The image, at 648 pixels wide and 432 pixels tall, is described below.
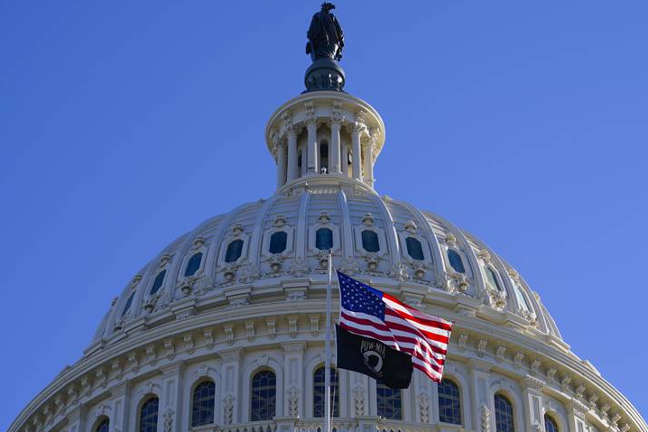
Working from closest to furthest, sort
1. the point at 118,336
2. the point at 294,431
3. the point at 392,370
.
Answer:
1. the point at 392,370
2. the point at 294,431
3. the point at 118,336

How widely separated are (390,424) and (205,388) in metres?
8.53

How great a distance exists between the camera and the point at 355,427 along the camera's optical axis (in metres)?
63.2

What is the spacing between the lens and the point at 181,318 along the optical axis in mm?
72206

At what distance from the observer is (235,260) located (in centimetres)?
7552

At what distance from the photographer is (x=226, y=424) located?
6537 cm

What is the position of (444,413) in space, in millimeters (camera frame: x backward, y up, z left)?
(-67201, -7390, -4505)

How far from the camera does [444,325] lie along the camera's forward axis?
47.3 metres

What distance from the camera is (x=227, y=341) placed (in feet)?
228

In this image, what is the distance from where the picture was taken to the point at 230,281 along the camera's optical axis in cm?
7439

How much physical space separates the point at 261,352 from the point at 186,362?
118 inches

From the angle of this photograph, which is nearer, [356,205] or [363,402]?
[363,402]

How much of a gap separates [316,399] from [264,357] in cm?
308

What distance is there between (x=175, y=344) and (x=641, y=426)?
1987 cm

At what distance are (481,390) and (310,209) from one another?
13.5 m

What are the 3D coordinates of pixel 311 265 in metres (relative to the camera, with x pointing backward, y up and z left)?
(-73.43, -2.03, 0.50)

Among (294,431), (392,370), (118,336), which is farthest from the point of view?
(118,336)

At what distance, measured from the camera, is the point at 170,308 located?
7365cm

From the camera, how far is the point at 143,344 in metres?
70.6

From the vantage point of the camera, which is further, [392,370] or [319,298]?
[319,298]

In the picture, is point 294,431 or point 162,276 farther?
point 162,276

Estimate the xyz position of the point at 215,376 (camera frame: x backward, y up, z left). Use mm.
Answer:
(-68628, -6129, 4149)

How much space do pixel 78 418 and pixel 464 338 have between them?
15654 millimetres
